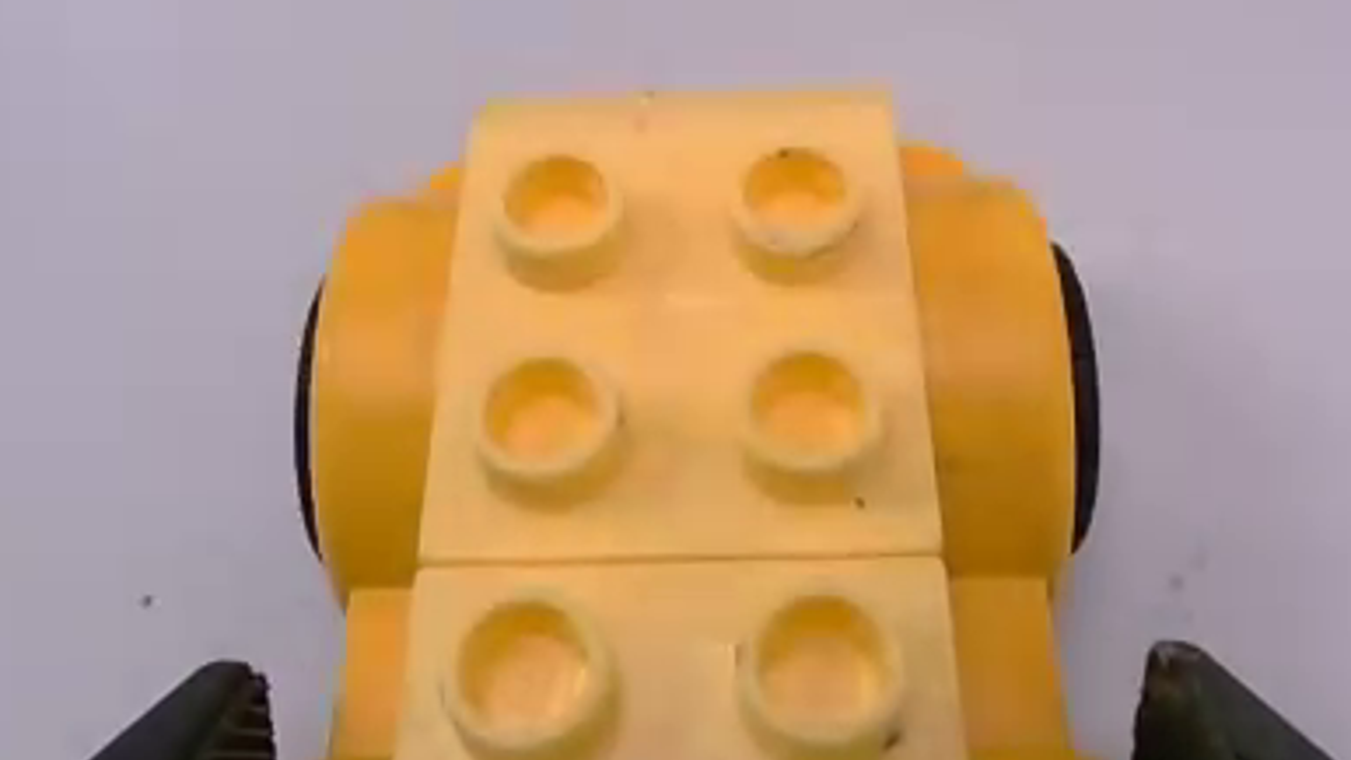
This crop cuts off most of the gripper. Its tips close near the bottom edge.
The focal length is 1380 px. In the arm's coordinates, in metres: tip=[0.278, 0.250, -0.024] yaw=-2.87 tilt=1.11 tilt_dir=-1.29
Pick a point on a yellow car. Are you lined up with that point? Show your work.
Yellow car: at (684, 425)
Going straight down, the gripper lands at: (696, 737)
Error right in the picture ≈ 0.001 m
Error up in the picture ≈ 0.010 m
Picture right, in the arm's axes = (cos(yaw), sin(yaw)) = (cos(-2.87), sin(-2.87)) = (-0.963, -0.268)
Picture up, in the arm's axes = (-sin(yaw), cos(yaw)) = (0.268, -0.963)
Move = error right × picture right + error up × picture up = 0.001 × (-0.963, -0.268) + 0.010 × (0.268, -0.963) = (0.002, -0.010) m
Goal = tip + move = (0.278, 0.250) + (0.002, -0.010) = (0.280, 0.240) m
Distance to move = √(0.002² + (-0.010)²) = 0.010 m
Lined up (within 0.02 m)? 0.010 < 0.02, so yes
